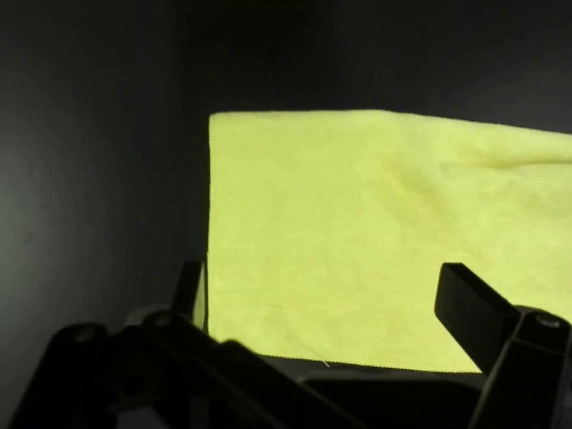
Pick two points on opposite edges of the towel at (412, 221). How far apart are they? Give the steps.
Actual size ≈ 19.0 cm
Endpoints: (407, 368), (417, 115)
Size in pixels = sqrt((417 - 407)^2 + (368 - 115)^2) = 253 px
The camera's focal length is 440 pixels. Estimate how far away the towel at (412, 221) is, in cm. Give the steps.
Depth = focal length * actual size / size in pixels = 440 * 19.0 / 253 = 33.0 cm
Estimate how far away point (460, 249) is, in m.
0.321
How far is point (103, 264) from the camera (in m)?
0.369
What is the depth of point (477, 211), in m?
0.317
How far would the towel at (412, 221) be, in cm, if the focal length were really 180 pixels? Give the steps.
Depth = focal length * actual size / size in pixels = 180 * 19.0 / 253 = 13.5 cm
